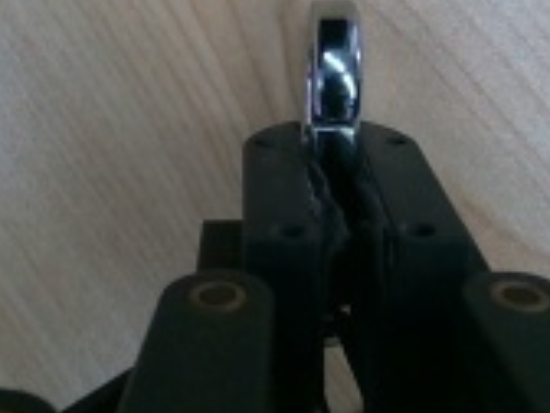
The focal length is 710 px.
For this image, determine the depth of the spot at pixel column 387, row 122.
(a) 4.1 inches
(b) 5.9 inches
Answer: (a)
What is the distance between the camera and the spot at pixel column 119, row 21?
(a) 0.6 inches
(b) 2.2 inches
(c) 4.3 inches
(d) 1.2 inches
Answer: (c)
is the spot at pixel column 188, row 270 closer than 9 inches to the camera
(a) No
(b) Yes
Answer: (b)
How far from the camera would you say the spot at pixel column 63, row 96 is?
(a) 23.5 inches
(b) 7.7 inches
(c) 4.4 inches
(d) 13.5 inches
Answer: (c)
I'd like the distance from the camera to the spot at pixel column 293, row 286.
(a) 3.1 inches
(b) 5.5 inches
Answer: (a)
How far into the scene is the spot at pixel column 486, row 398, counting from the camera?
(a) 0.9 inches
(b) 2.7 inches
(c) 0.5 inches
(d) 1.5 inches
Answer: (b)
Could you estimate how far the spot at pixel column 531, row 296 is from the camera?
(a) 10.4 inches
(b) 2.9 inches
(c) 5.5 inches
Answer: (b)
